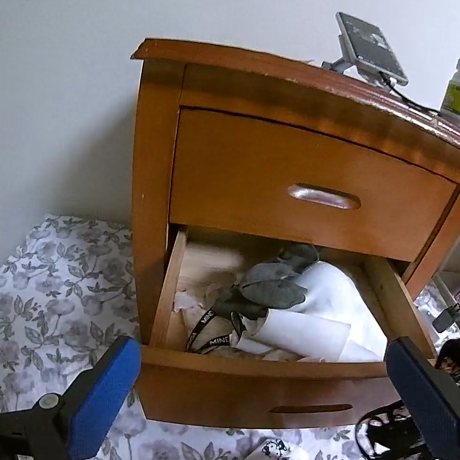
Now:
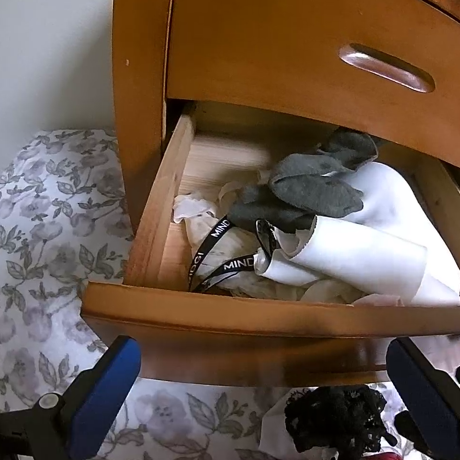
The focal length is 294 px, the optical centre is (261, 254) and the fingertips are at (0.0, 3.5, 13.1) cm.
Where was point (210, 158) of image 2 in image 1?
[199, 262]
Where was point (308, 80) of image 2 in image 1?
[267, 211]
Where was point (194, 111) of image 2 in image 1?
[187, 228]
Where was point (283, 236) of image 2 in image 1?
[248, 322]
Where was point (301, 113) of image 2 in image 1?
[264, 234]
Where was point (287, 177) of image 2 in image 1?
[250, 283]
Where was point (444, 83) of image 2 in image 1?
[369, 199]
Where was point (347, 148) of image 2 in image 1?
[297, 256]
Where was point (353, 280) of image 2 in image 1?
[294, 349]
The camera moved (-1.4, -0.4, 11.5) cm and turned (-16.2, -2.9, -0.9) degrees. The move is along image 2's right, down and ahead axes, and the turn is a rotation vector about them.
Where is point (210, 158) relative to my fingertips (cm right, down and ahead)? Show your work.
Match in image 1: (199, 262)
Lens distortion: too large to triangulate
Depth by eye ≈ 33.6 cm
Right of the camera ≈ -6.1 cm
Down from the camera ≈ -11.6 cm
Offset = (right, down, depth) - fingertips = (-6.1, -11.6, 33.6) - (0.0, 3.5, 13.1) = (-6.1, -15.1, 20.5) cm
Between the fingers? no
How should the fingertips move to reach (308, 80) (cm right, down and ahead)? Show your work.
Match in image 1: (267, 211)
Lens distortion: too large to triangulate
Depth by eye ≈ 21.6 cm
Right of the camera ≈ 4.0 cm
Down from the camera ≈ -14.8 cm
Offset = (right, down, depth) - fingertips = (4.0, -14.8, 21.6) - (0.0, 3.5, 13.1) = (4.0, -18.3, 8.5) cm
Between the fingers? no
